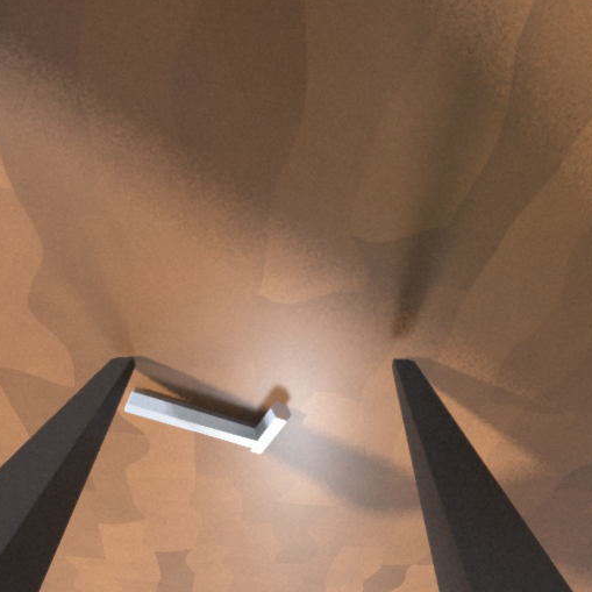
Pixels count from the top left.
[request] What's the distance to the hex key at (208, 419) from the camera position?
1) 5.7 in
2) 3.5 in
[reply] 1)
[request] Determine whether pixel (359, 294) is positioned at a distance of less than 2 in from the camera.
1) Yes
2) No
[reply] 2)
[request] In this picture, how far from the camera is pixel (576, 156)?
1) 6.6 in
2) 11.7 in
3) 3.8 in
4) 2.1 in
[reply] 3)
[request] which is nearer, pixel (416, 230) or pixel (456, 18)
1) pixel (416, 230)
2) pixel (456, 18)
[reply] 2)
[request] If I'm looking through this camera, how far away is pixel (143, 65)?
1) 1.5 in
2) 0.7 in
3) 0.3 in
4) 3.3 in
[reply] 4)
